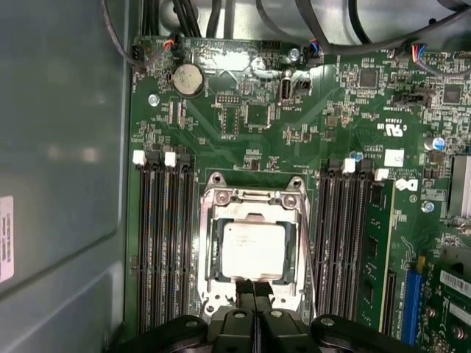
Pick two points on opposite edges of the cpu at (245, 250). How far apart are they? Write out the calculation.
True span ≈ 4.3 cm
Endpoints: (222, 250), (285, 252)
Apparent span = √((285 − 222)² + (252 − 250)²) = 63 px
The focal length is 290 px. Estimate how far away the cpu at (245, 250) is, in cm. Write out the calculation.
Depth = focal length × true span / apparent span = 290 × 4.3 / 63 = 19.8 cm
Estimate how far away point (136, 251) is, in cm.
20.7
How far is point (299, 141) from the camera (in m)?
0.20
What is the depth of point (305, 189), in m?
0.20
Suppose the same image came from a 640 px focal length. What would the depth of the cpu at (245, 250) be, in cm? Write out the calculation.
Depth = focal length × true span / apparent span = 640 × 4.3 / 63 = 43.7 cm
